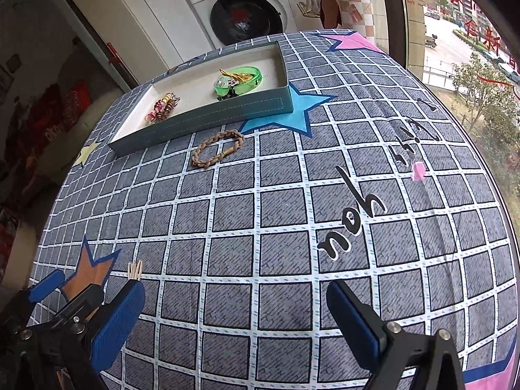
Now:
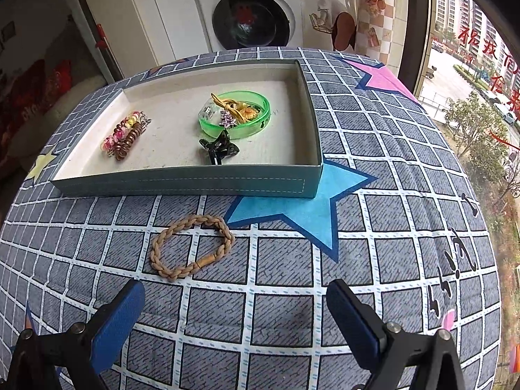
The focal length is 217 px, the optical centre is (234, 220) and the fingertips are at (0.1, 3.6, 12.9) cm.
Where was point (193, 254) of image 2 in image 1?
[219, 151]
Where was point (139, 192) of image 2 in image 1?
[180, 133]
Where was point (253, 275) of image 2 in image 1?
[258, 152]
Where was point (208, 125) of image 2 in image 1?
[221, 89]
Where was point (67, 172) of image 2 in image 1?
[123, 134]
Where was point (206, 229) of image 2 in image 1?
[227, 139]
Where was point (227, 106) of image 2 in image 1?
[231, 75]
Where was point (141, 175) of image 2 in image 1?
[181, 118]
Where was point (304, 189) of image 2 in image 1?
[283, 105]
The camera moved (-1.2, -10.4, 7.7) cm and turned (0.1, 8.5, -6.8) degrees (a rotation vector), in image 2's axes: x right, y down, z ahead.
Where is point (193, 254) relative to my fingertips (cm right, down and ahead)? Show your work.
Same point in image 1: (219, 151)
Lens distortion: small
Without the rotation = (219, 151) rotated by (-0.1, -8.5, 6.8) degrees = (195, 147)
Parallax in y = 147 − 254 = -107 px
Pixels from centre = 147 − 220 = -73 px
Depth = (focal length × move down − pixels from centre × move ahead) / parallax = (217 × (-10.4) − (-73) × 7.7) / (-107) = (-2256.8 − (-562.1)) / (-107) = -1694.7 / (-107) = 15.8 cm
Right of the camera = (x − centre x) × depth / focal length = (193 − 234) × 15.8 / 217 = -3.0 cm
Down from the camera = (y − centre y) × depth / focal length = (254 − 220) × 15.8 / 217 = 2.5 cm
Offset = (right, down, depth) − fingertips = (-3.0, 2.5, 15.8) − (0.1, 3.6, 12.9) = (-3.1, -1.1, 2.9) cm
Would the fingertips close on that exact spot? no
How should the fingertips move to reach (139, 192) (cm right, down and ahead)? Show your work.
Same point in image 1: (180, 133)
Lens distortion: too large to triangulate
Depth ≈ 18.5 cm
Right of the camera ≈ -8.8 cm
Down from the camera ≈ -2.6 cm
Offset = (right, down, depth) − fingertips = (-8.8, -2.6, 18.5) − (0.1, 3.6, 12.9) = (-8.9, -6.2, 5.6) cm
Would the fingertips close on that exact spot? no
